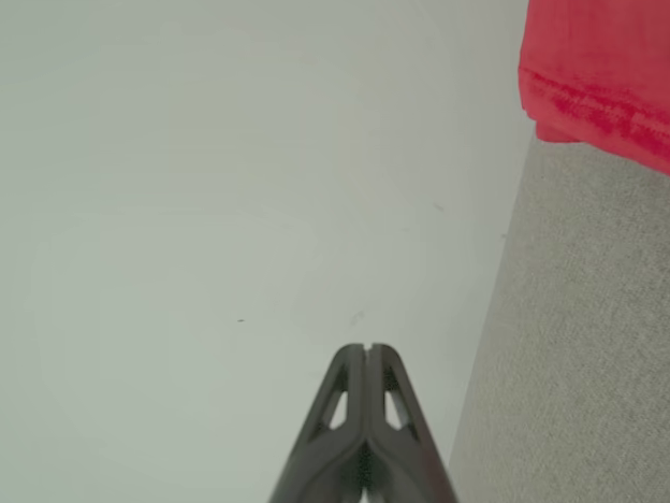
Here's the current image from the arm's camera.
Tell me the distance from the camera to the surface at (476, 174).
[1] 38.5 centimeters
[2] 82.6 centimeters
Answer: 1
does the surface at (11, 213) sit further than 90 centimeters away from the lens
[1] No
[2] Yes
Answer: 1
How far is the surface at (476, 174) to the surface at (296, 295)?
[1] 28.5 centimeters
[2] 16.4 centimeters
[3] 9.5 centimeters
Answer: 2
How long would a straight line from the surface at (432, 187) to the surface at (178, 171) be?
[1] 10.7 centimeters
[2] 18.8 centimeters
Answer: 2
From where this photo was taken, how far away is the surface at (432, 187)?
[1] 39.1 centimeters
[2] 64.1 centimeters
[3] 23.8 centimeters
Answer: 1
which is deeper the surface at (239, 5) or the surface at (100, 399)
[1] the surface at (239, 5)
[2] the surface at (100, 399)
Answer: 2
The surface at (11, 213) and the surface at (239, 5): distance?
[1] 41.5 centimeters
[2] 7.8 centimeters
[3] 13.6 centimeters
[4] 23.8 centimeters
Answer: 4
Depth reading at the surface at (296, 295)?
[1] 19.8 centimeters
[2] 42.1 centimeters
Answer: 2
